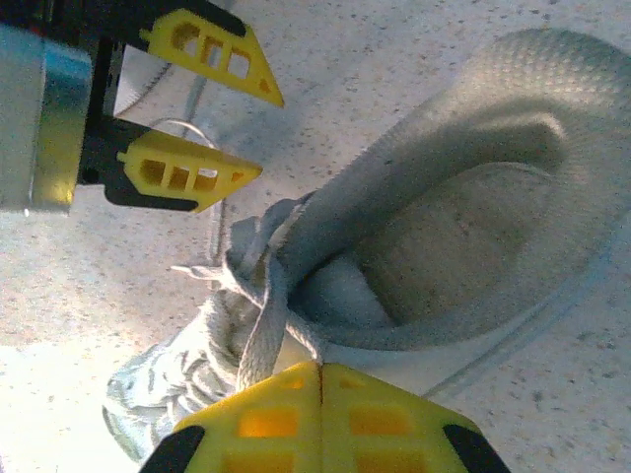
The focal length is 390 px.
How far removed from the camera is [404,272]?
0.558 ft

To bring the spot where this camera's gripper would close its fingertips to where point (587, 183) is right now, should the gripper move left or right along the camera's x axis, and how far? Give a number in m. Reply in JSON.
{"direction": "right", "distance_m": 0.057}

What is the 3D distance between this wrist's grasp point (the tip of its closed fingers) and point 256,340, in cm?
1.9

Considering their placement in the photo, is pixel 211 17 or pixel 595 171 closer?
pixel 595 171

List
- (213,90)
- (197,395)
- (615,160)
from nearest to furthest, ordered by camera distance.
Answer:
1. (615,160)
2. (197,395)
3. (213,90)

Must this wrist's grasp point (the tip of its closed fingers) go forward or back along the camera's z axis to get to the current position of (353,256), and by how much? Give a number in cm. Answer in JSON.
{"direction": "forward", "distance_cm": 5.1}

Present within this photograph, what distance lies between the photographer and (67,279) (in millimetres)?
295

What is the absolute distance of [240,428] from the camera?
6.7 centimetres

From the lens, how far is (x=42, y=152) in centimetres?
9.8

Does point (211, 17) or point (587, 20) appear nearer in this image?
point (211, 17)

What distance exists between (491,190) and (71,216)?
310 millimetres

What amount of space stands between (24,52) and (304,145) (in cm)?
16.2

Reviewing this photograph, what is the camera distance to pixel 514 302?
95mm

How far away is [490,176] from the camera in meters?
0.16

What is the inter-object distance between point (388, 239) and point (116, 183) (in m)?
0.12

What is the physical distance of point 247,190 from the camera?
245mm

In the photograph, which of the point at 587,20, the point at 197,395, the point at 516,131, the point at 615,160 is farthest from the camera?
the point at 587,20

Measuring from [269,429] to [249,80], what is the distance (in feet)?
0.47

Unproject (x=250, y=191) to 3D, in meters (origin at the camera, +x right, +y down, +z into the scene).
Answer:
(-0.042, -0.031, 0.244)

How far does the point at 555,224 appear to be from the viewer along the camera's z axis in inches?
3.59

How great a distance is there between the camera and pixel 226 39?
15.6 centimetres

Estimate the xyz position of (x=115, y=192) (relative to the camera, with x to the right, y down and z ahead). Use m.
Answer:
(-0.084, -0.020, 0.159)

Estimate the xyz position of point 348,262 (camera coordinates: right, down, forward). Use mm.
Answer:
(11, 8, 138)

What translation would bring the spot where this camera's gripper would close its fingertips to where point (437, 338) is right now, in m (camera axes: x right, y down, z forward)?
(0.030, -0.009, 0.006)

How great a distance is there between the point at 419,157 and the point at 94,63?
12.7 centimetres

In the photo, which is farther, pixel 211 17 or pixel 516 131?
pixel 211 17

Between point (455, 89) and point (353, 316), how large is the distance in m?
0.07
